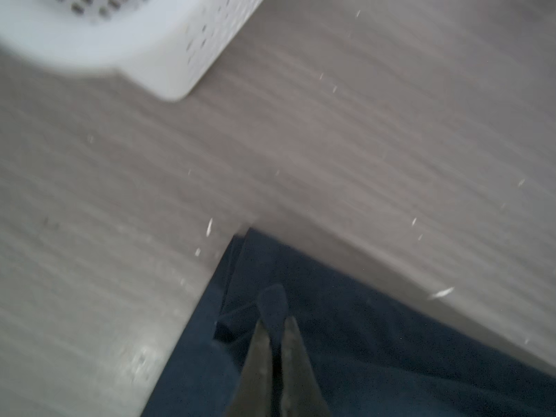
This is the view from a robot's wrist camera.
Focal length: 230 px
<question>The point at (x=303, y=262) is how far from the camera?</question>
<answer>Approximately 16.9 cm.</answer>
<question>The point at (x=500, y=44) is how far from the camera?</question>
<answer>Approximately 22.7 cm.</answer>
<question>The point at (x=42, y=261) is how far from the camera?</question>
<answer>Approximately 14.7 cm.</answer>
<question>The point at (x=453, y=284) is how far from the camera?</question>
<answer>Approximately 19.3 cm.</answer>
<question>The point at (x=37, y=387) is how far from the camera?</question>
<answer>Approximately 14.0 cm.</answer>
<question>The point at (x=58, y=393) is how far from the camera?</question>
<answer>Approximately 14.2 cm.</answer>
